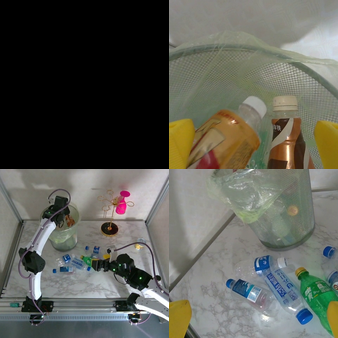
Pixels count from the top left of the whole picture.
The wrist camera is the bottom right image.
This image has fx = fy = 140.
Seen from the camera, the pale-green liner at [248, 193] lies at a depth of 31 centimetres.
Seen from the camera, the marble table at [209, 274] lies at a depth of 59 centimetres.
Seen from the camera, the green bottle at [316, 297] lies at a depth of 28 centimetres.
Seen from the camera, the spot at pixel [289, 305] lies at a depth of 31 centimetres.
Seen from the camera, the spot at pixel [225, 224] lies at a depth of 83 centimetres.
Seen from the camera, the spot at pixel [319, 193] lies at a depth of 58 centimetres.
